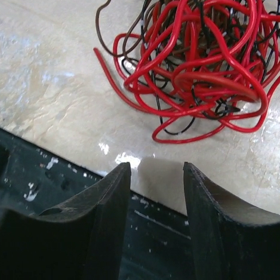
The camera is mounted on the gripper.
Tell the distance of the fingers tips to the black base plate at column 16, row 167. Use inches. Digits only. 4.6
